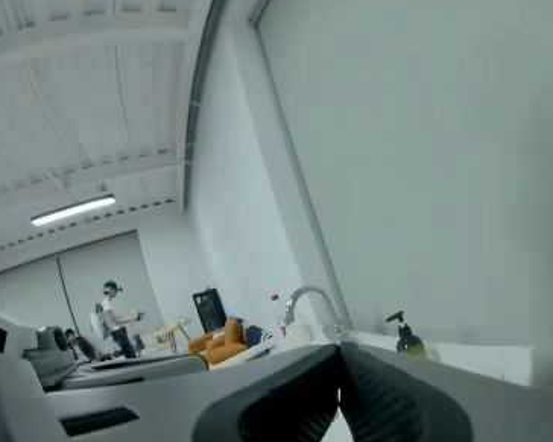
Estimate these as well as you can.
What margin of depth does the point at 128,198 have over the point at 297,292 (cm)? Digits only.
328.8
Where along the depth axis is the point at 515,243, counting from the camera (cm)? Digits only.
36.6
i need the depth for the point at 221,221
In cm, please. Digits only.
223.0
quick check: the point at 485,344 or the point at 187,166 closer to cam?
point at 485,344
In this picture, how far from the camera is the point at 503,292 (cm)? Digits only.
40.2
Estimate the real-world distance between the point at 485,344 and the point at 515,243. In cm, please. Digits only.
34.4
